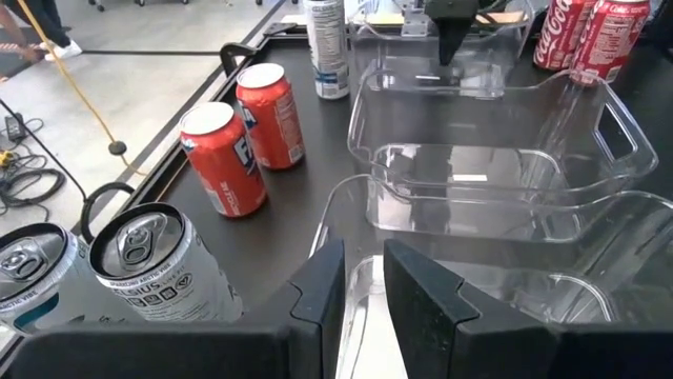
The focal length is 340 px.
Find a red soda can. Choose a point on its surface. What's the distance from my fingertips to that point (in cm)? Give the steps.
Where the fingertips would meet: at (370, 252), depth ≈ 11.0 cm
Red soda can: at (562, 19), depth ≈ 51.9 cm
Forward = object depth - fingertip depth = 51.9 - 11.0 = 40.9 cm
Right of the fingertips ≈ 33.3 cm
Down from the fingertips ≈ -28.7 cm
Total distance = √(forward² + right² + down²) = √(40.9² + 33.3² + (-28.7)²) = 60.0 cm
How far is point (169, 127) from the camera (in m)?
2.305
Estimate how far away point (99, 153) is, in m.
2.184
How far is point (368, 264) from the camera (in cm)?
35.1
